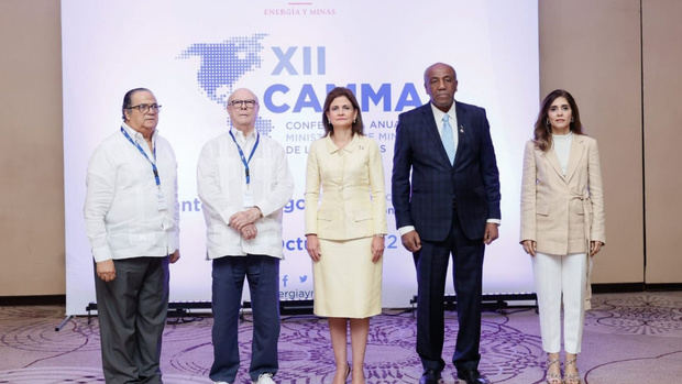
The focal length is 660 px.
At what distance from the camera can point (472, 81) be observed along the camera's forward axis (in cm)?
533

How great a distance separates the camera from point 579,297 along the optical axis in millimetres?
3414

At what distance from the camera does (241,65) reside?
17.3ft

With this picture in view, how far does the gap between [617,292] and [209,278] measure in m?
3.67

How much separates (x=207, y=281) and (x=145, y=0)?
227 centimetres

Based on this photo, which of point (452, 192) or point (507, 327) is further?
point (507, 327)

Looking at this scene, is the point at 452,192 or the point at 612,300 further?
the point at 612,300

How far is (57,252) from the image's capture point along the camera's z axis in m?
5.82

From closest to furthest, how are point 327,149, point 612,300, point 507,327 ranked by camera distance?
1. point 327,149
2. point 507,327
3. point 612,300

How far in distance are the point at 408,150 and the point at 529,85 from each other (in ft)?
7.30

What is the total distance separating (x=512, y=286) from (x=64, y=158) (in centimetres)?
373

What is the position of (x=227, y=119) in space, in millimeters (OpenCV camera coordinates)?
(-908, -579, 5281)

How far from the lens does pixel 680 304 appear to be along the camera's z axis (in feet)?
18.2

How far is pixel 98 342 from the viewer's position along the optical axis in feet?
14.9

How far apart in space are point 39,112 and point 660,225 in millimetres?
5637

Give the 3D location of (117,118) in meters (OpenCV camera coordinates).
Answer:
(-1.77, -0.58, 5.24)

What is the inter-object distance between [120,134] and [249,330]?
2085 millimetres

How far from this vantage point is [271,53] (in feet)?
17.3

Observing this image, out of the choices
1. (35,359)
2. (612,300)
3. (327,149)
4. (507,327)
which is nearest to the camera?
(327,149)

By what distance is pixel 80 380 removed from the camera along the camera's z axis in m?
3.64

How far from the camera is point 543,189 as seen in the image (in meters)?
3.47

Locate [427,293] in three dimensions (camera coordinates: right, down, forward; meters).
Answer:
(0.46, 0.53, 3.49)

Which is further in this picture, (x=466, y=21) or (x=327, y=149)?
(x=466, y=21)
